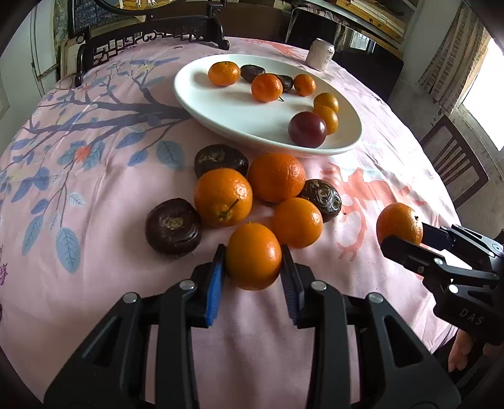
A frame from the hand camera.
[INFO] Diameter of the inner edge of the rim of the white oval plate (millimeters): 245 millimeters
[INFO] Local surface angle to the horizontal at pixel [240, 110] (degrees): 1°
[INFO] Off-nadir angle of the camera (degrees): 32°
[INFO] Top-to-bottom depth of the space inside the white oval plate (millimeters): 30 millimeters
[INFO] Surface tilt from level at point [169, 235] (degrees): 3°
